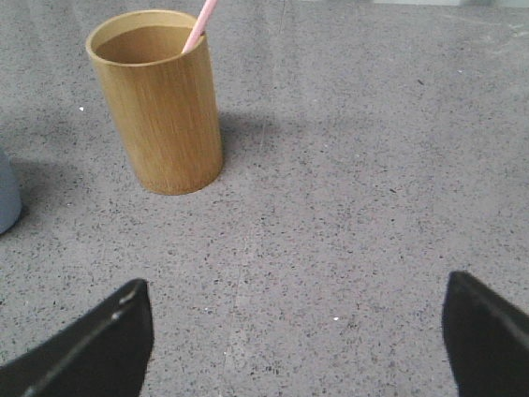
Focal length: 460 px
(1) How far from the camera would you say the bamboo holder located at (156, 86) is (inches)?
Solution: Seen from the camera, the bamboo holder located at (156, 86) lies at a depth of 12.3 in.
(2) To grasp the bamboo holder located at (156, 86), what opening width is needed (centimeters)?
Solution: The real-world width of the bamboo holder located at (156, 86) is close to 7.8 cm.
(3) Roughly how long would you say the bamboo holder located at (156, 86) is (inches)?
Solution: The length of the bamboo holder located at (156, 86) is about 5.7 in.
